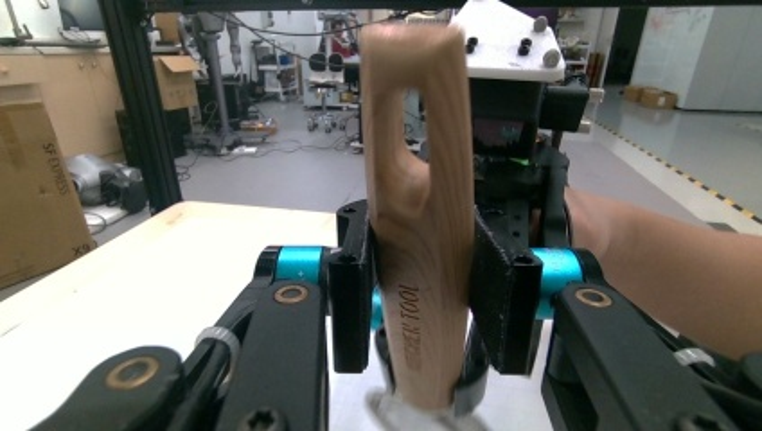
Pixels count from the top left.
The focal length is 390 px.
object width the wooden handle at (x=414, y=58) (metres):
0.02
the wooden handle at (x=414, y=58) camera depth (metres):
0.07
